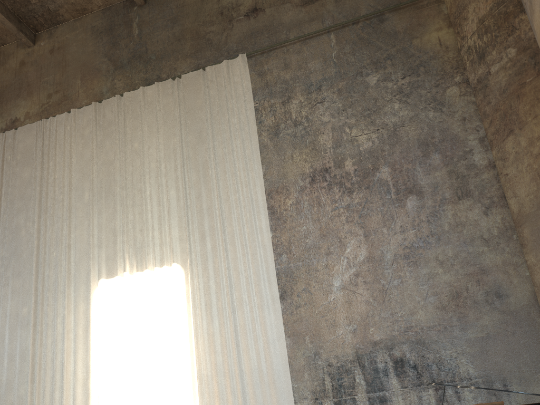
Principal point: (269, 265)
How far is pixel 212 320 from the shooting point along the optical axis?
26.9 ft

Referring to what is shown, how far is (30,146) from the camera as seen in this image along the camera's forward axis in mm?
10679

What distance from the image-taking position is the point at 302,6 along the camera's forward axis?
9757 mm

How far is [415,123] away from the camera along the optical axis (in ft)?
27.3

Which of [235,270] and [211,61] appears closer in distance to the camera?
[235,270]

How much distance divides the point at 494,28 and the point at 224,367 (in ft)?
23.8

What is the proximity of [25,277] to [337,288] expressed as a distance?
652 centimetres

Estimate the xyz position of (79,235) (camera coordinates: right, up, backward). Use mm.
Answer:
(-3922, 613, -9561)

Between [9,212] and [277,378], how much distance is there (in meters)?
7.16

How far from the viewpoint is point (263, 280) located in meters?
8.16

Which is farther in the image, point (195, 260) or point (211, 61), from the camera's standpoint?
point (211, 61)

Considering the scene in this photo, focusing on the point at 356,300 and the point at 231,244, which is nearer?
the point at 356,300

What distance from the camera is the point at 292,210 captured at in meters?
8.56

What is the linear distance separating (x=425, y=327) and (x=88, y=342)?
6097 millimetres

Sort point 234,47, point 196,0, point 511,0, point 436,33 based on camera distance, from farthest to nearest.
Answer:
point 196,0 > point 234,47 > point 436,33 > point 511,0

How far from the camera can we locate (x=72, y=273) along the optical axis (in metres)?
9.44

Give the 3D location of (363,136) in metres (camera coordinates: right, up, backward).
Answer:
(1.72, 2.38, -8.56)

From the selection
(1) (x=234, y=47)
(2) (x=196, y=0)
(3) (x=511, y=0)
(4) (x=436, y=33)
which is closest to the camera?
(3) (x=511, y=0)

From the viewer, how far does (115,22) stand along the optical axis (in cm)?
1124

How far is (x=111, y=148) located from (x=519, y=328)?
335 inches

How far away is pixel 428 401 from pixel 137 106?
27.0 feet

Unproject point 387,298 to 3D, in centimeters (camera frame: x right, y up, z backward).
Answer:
(193, -55, -764)

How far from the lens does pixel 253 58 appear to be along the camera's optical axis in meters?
9.76
